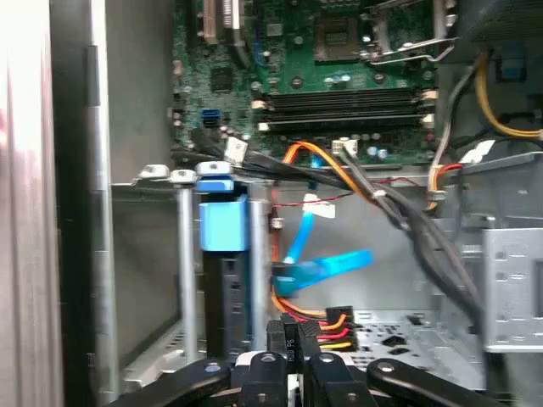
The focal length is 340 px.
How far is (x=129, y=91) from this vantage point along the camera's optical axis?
242 millimetres

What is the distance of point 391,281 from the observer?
327 mm

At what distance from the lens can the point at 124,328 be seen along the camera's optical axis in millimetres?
222

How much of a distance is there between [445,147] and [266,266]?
0.198 metres

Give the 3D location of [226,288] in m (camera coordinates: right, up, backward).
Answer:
(-0.024, -0.045, -0.186)

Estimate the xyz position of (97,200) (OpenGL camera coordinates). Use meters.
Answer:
(-0.090, 0.004, -0.175)

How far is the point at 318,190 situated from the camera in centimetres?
27.1

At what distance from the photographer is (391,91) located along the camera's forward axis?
299 millimetres

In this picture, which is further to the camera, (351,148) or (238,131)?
(238,131)

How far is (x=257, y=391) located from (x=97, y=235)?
12.7 cm

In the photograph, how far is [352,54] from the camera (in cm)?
30.7

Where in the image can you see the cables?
[326, 327]

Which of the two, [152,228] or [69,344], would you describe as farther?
[152,228]

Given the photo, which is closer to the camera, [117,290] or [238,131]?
[117,290]

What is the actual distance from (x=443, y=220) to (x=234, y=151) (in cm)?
16.9

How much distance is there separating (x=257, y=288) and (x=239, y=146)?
0.108 m

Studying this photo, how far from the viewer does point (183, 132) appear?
0.324 meters

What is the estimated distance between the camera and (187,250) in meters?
0.186
